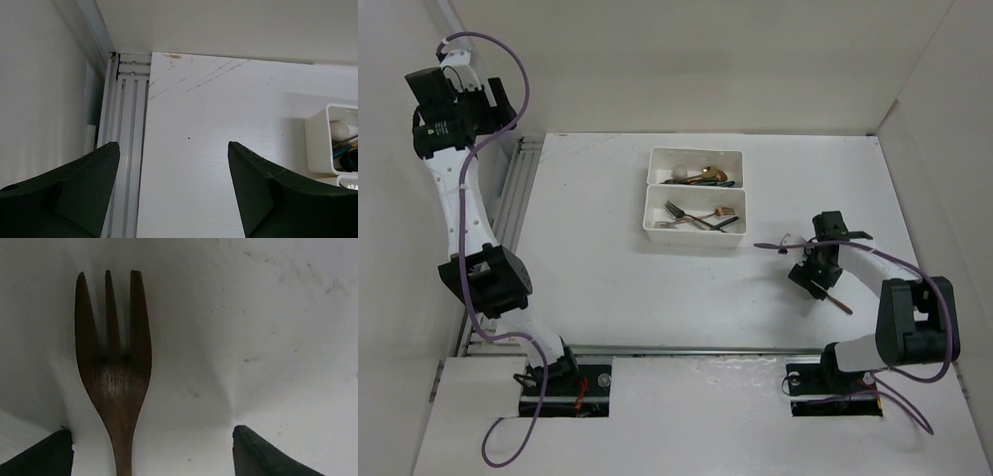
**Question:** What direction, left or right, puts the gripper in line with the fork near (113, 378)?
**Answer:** left

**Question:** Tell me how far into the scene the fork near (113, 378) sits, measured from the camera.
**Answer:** 12.4 cm

